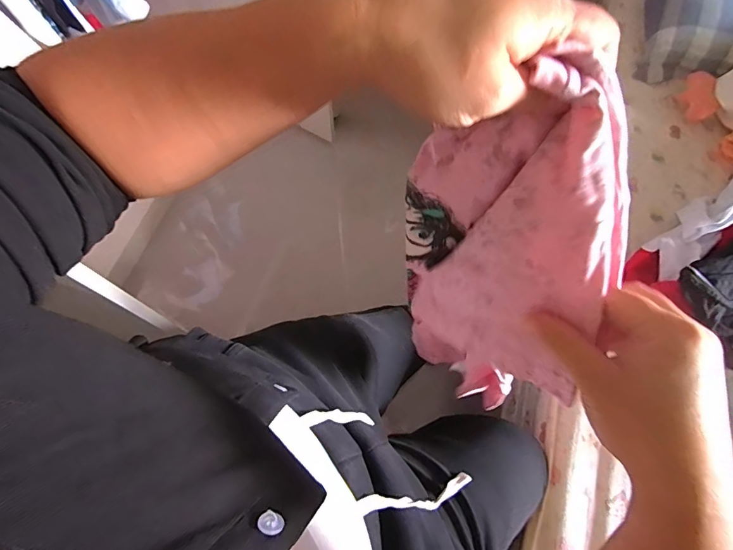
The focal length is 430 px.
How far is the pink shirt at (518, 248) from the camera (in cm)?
26.4
